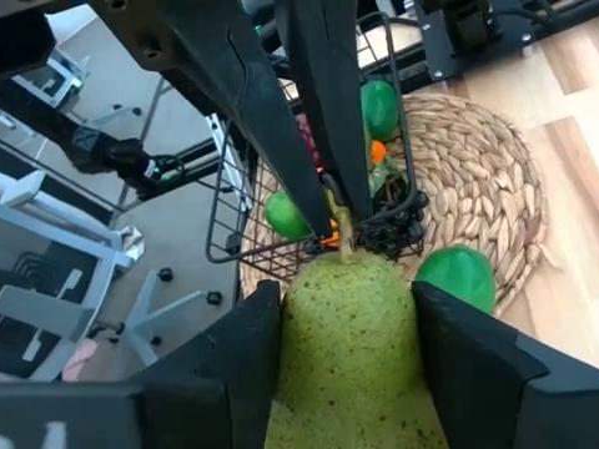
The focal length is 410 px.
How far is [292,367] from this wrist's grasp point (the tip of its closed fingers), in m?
0.028

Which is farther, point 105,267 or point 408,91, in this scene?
point 105,267

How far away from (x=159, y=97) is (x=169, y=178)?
2743 millimetres

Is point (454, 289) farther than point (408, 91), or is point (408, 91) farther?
point (408, 91)

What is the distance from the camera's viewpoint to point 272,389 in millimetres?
91

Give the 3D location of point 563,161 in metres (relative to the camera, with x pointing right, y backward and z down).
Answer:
(0.271, -0.404, -0.065)

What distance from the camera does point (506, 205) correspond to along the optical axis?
15.79 inches

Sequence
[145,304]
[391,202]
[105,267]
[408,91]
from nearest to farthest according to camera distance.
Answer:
[391,202]
[408,91]
[105,267]
[145,304]

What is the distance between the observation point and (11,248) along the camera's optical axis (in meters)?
1.241

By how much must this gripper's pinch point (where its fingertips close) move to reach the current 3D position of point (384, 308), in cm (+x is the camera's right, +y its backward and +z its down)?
(0.5, 2.0, -0.1)

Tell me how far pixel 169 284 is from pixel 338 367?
201.3cm

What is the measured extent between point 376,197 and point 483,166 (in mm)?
158

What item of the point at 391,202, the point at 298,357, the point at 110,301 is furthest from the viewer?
the point at 110,301

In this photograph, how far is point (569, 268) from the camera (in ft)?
1.166

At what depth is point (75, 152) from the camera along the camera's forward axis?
0.693m

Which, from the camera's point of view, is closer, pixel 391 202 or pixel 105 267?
pixel 391 202

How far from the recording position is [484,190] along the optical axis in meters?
0.423

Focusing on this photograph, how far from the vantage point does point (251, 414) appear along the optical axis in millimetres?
74

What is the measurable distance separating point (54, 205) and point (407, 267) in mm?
1392

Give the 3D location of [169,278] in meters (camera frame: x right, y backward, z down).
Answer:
(-0.637, -1.995, 0.266)

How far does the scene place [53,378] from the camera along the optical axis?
125.2 cm

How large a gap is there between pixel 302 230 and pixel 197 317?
1.385 m

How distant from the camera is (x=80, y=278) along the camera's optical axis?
4.345 ft

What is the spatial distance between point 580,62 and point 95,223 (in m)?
1.540

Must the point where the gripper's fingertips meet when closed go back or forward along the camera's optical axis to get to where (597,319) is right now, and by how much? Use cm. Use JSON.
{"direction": "forward", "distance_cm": 21.7}

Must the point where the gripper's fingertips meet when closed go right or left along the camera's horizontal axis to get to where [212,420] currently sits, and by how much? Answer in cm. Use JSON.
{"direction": "left", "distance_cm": 2.5}

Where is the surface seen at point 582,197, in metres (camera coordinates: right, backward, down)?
(0.273, -0.378, -0.026)
